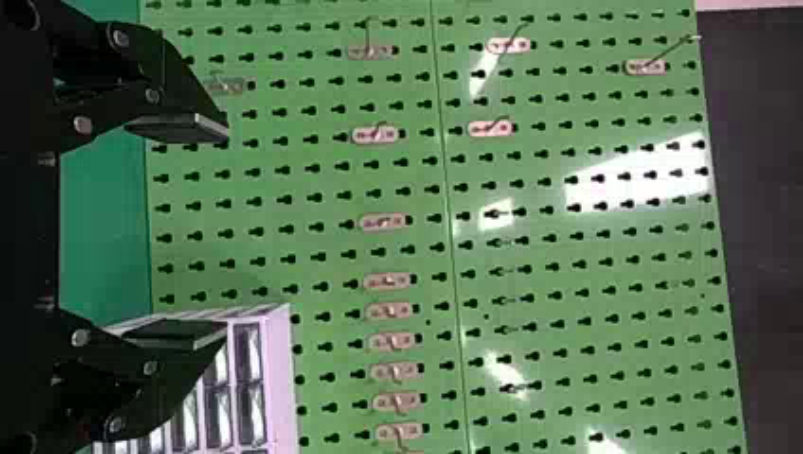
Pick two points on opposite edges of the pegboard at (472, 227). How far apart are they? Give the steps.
Physical span ≈ 98.5 cm
Endpoints: (152, 227), (718, 227)
Span in pixels = 718 − 152 = 566 px
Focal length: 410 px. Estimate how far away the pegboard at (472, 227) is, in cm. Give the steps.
Depth = focal length × physical span / span in pixels = 410 × 98.5 / 566 = 71.4 cm
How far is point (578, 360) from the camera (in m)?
0.70
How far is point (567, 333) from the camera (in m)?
0.70
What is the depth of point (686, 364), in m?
0.71
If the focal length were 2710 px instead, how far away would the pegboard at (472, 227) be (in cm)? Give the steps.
Depth = focal length × physical span / span in pixels = 2710 × 98.5 / 566 = 471.6 cm
